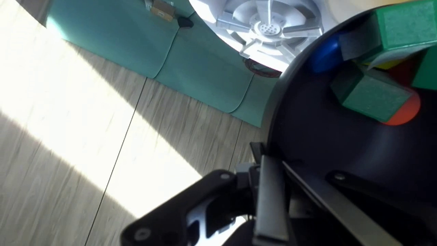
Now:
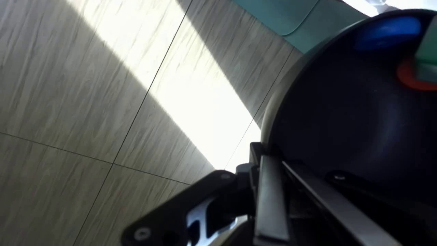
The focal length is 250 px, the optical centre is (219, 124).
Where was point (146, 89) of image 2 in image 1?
[103, 190]
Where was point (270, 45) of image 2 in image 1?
[220, 123]
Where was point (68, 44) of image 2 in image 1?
[9, 160]
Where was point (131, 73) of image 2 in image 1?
[84, 177]
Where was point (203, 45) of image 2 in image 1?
[157, 135]
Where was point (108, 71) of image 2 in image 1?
[57, 180]
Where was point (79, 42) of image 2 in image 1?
[22, 155]
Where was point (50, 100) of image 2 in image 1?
out of view
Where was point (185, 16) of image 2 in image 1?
[135, 111]
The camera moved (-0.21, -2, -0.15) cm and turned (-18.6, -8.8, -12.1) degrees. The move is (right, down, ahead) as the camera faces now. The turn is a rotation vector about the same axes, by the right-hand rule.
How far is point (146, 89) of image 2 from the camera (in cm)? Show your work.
Same point in image 1: (103, 190)
Lens distortion: small
Without the rotation = (103, 190) rotated by (18.6, 8.8, 12.1) degrees = (146, 87)
Disparity in y = 87 - 89 = -2 px, too small to triangulate
Depth ≈ 185.5 cm
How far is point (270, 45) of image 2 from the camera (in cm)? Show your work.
Same point in image 1: (220, 123)
Lens distortion: small
Without the rotation = (220, 123) rotated by (18.6, 8.8, 12.1) degrees = (269, 43)
Disparity in y = 43 - 45 = -2 px, too small to triangulate
Depth ≈ 194.2 cm
